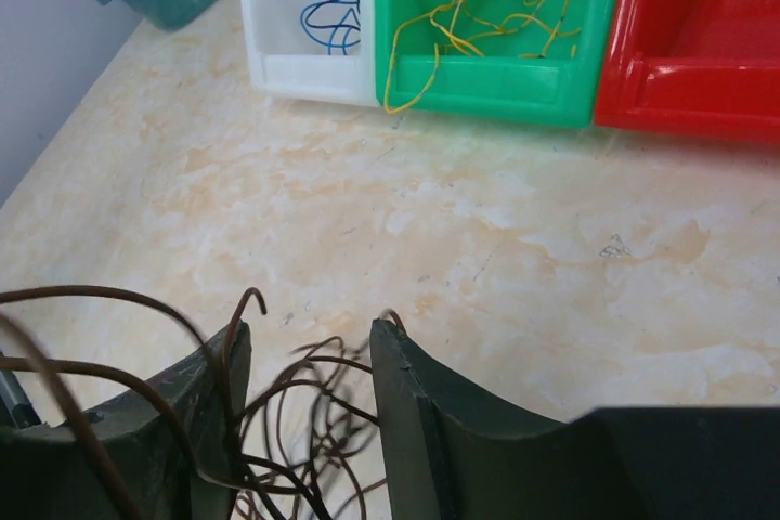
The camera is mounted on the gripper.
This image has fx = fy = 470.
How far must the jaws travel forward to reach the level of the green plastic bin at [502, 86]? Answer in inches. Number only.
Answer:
5.2
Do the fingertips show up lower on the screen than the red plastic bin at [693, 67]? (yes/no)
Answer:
yes
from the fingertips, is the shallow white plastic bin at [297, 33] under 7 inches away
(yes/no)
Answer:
no
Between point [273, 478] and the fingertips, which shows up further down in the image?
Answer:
point [273, 478]
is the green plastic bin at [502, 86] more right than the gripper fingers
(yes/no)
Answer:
yes
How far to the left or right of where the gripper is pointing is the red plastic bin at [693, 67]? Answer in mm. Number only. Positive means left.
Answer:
-145
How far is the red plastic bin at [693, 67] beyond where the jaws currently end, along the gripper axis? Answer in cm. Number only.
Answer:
9.0
